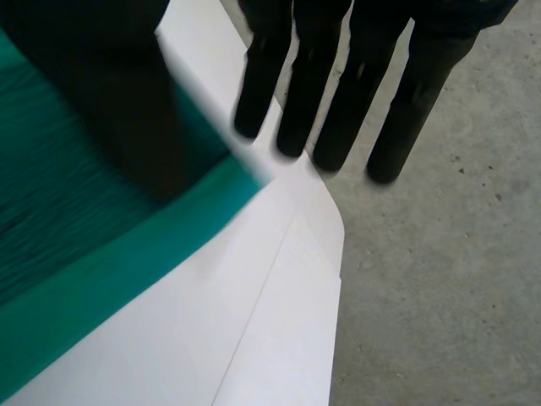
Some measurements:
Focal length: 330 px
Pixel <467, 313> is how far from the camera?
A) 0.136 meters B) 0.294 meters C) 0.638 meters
C
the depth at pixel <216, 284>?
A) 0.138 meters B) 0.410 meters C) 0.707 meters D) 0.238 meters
D
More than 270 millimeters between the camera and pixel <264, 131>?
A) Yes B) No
A
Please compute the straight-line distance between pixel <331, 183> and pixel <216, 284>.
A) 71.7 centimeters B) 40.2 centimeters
B
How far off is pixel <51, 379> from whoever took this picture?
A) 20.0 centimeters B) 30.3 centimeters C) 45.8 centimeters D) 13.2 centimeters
D
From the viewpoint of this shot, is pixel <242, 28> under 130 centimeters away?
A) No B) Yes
B
